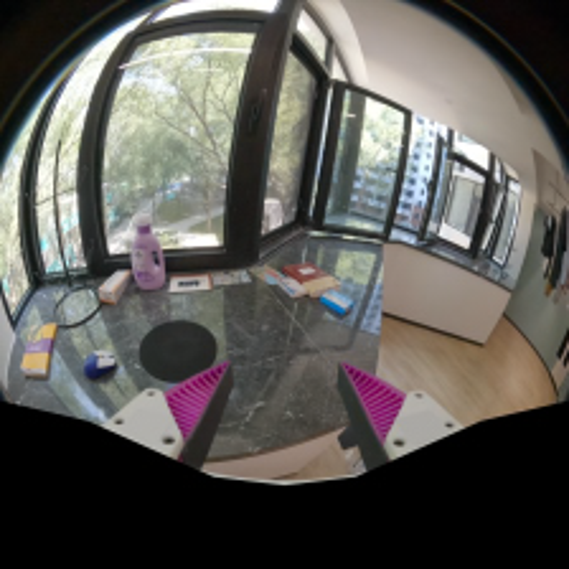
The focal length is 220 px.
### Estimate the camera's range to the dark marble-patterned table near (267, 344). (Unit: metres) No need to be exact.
0.58 metres.

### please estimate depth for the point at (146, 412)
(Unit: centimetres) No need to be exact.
7 centimetres.

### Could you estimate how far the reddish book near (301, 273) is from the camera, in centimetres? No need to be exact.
91 centimetres.

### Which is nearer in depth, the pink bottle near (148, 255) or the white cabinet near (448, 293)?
The pink bottle.

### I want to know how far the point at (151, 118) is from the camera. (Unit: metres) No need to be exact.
0.51 metres.

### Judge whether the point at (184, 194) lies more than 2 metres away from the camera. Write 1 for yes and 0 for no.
0

